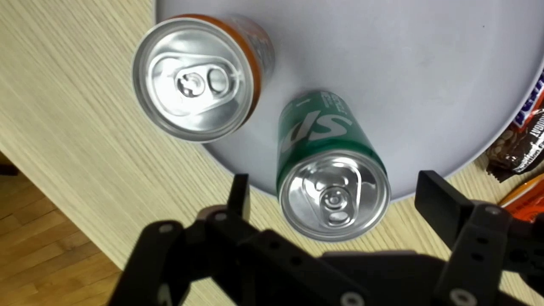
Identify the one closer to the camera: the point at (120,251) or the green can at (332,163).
The green can at (332,163)
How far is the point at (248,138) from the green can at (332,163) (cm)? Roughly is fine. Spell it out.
Twelve centimetres
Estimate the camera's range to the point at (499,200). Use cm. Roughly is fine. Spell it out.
Twenty-seven centimetres
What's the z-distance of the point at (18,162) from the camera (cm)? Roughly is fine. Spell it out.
Twenty-seven centimetres
